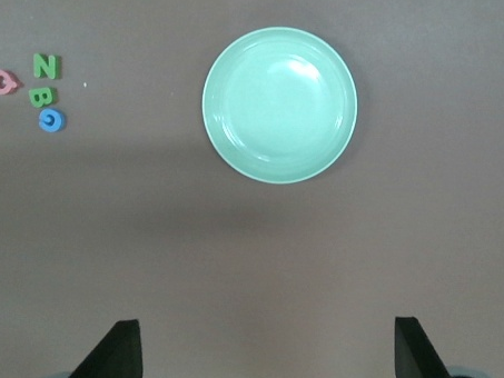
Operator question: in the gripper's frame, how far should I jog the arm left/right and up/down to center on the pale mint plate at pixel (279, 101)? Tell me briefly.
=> The gripper should go 0.3 inches left and 4.0 inches up.
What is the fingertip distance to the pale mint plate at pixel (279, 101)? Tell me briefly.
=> 17.0 inches from the fingertips.
